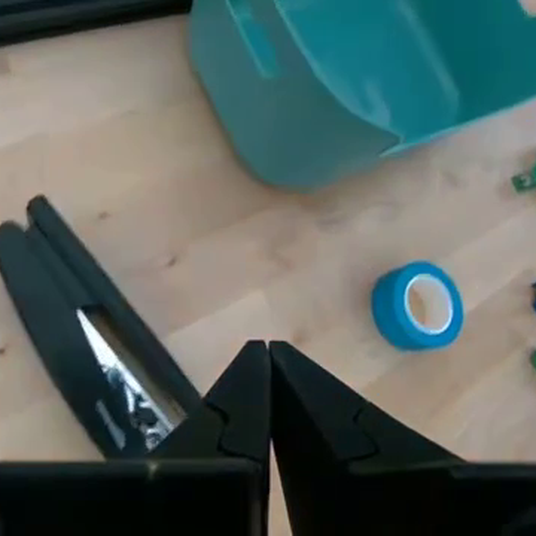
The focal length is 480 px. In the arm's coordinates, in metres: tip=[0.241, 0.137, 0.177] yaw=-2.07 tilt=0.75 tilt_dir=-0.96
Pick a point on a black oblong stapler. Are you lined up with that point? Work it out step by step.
Black oblong stapler: at (131, 395)
Spot straight below the gripper: (124, 395)
Offset right in the image ≈ 0.004 m
Offset up in the image ≈ 0.000 m
Image right, in the arm's axes = (cos(yaw), sin(yaw)) = (cos(-2.07), sin(-2.07)) = (-0.479, -0.878)
Image up, in the arm's axes = (-sin(yaw), cos(yaw)) = (0.878, -0.479)
Move = offset right × image right + offset up × image up = 0.004 × (-0.479, -0.878) + 0.000 × (0.878, -0.479) = (-0.002, -0.004) m
Goal = tip + move = (0.241, 0.137) + (-0.002, -0.004) = (0.239, 0.133) m
Distance to move = √((-0.002)² + (-0.004)²) = 0.004 m
Lined up (within 0.02 m)? 0.004 < 0.02, so yes
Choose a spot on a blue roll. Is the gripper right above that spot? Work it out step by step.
Blue roll: at (416, 297)
Spot straight below the gripper: (124, 395)
Offset right in the image ≈ 0.212 m
Offset up in the image ≈ 0.075 m
Image right, in the arm's axes = (cos(yaw), sin(yaw)) = (cos(-2.07), sin(-2.07)) = (-0.479, -0.878)
Image up, in the arm's axes = (-sin(yaw), cos(yaw)) = (0.878, -0.479)
Move = offset right × image right + offset up × image up = 0.212 × (-0.479, -0.878) + 0.075 × (0.878, -0.479) = (-0.036, -0.222) m
Goal = tip + move = (0.241, 0.137) + (-0.036, -0.222) = (0.205, -0.085) m
Distance to move = √((-0.036)² + (-0.222)²) = 0.225 m
Lined up (within 0.02 m)? 0.225 ≥ 0.02, so no
